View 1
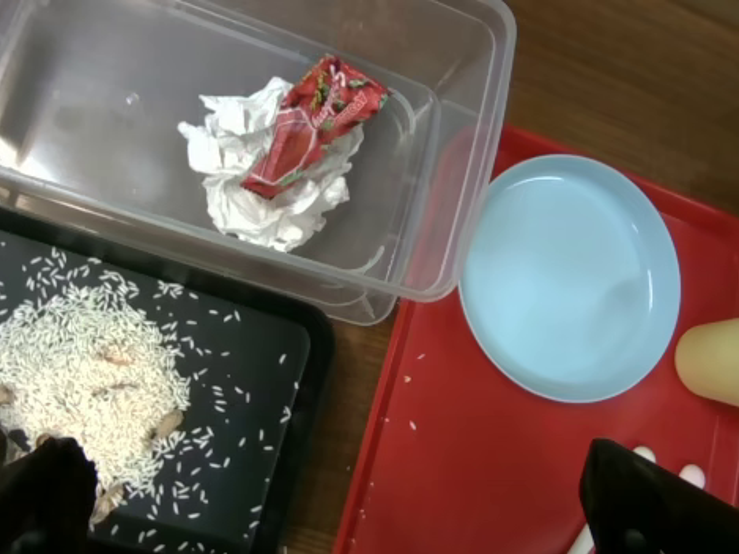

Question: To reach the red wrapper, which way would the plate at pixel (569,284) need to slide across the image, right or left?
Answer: Left.

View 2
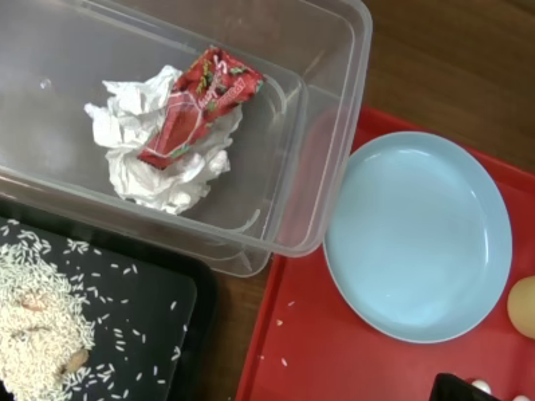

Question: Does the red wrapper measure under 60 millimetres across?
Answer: Yes.

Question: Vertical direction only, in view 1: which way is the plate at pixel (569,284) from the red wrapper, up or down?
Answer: Down.

